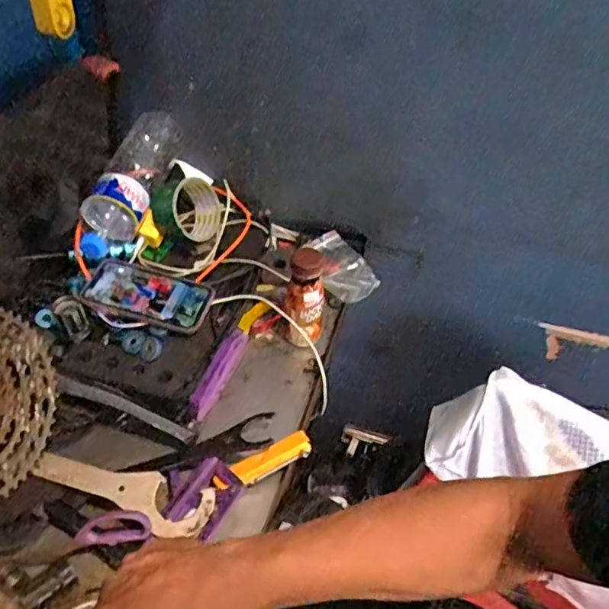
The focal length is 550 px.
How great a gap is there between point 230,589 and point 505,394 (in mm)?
538

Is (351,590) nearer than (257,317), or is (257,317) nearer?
(351,590)

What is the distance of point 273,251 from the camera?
0.807 m

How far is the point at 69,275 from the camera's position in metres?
0.725

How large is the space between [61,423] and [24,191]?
0.283 metres

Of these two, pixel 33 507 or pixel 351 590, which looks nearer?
pixel 351 590

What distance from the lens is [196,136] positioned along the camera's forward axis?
86.0 centimetres

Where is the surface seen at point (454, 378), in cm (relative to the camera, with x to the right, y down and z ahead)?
(30.0, 14.8, 110.9)

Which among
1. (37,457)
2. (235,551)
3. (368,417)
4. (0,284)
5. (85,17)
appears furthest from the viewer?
(368,417)

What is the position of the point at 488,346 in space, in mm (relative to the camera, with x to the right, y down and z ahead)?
(338, 78, 1019)

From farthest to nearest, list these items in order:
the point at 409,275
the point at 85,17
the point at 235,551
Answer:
the point at 409,275
the point at 85,17
the point at 235,551

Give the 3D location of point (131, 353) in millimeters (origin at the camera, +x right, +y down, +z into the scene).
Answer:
(-205, 58, 657)

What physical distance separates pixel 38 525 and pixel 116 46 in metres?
0.638

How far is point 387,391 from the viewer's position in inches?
46.68

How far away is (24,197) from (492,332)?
76.4 centimetres

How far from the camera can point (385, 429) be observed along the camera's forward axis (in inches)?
49.00

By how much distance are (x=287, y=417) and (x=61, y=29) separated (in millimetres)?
556

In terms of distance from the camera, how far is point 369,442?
126.7cm

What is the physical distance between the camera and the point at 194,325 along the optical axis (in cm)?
66.6

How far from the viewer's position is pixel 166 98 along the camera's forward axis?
81.8cm

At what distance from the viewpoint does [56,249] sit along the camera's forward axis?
27.99 inches

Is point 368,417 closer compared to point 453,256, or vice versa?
point 453,256

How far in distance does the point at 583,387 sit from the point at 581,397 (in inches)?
1.25
